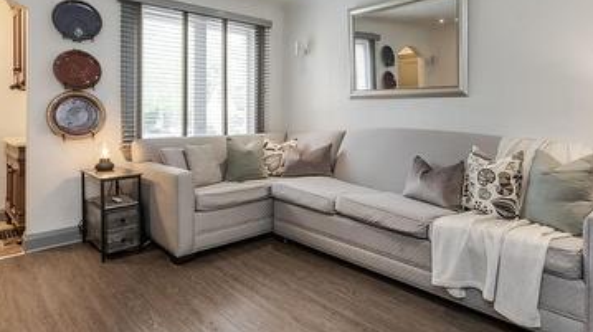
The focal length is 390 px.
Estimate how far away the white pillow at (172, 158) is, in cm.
334.2
